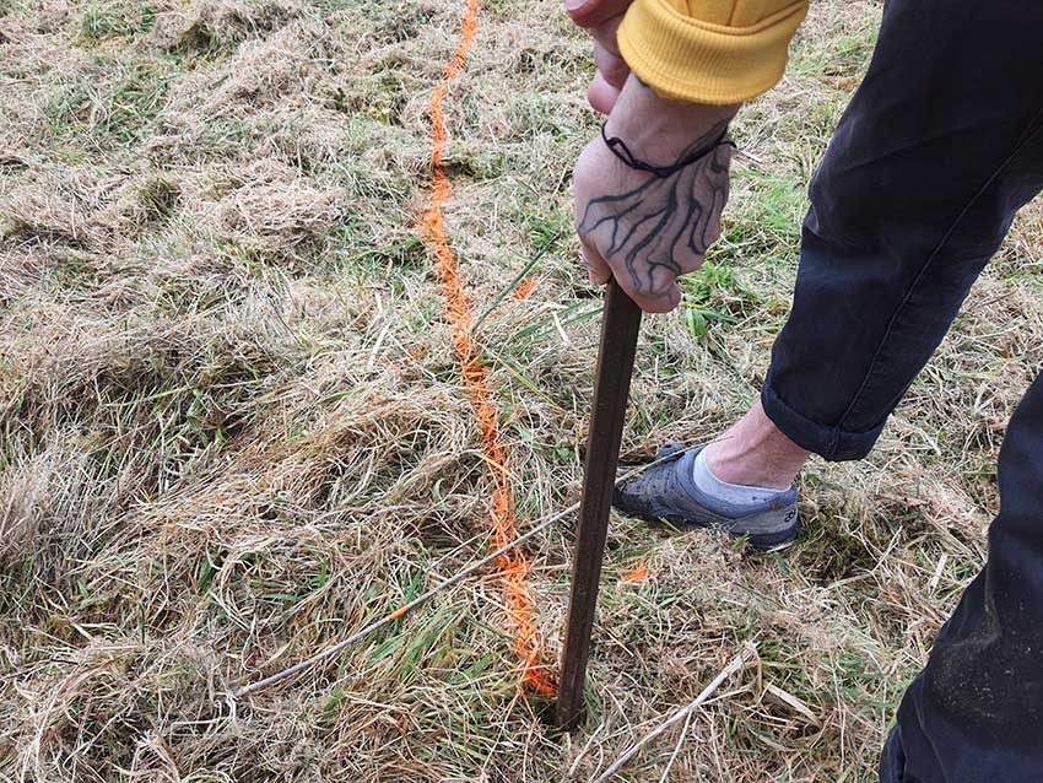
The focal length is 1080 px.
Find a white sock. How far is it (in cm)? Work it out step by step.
Location: (727, 487)
Edge pixels: (692, 471), (767, 500)
Span in pixels = √((767 − 692)² + (500 − 471)²) = 80 px
Actual span ≈ 10.1 cm
Depth = focal length × actual span ÷ span in pixels = 1080 × 10.1 ÷ 80 = 136.3 cm
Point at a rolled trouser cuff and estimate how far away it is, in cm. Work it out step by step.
Location: (816, 431)
Edge pixels: (761, 404), (868, 453)
Span in pixels = √((868 − 761)² + (453 − 404)²) = 118 px
Actual span ≈ 13.3 cm
Depth = focal length × actual span ÷ span in pixels = 1080 × 13.3 ÷ 118 = 121.7 cm
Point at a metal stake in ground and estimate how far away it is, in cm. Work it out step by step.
Location: (596, 493)
Edge pixels: (567, 725), (622, 291)
Span in pixels = √((622 − 567)² + (725 − 291)²) = 437 px
Actual span ≈ 38.8 cm
Depth = focal length × actual span ÷ span in pixels = 1080 × 38.8 ÷ 437 = 95.9 cm
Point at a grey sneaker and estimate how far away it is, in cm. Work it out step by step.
Location: (701, 507)
Edge pixels: (617, 482), (796, 529)
Span in pixels = √((796 − 617)² + (529 − 482)²) = 185 px
Actual span ≈ 23.8 cm
Depth = focal length × actual span ÷ span in pixels = 1080 × 23.8 ÷ 185 = 138.9 cm
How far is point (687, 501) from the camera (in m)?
1.385
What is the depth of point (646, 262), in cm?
85.6
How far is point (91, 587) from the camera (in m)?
1.351
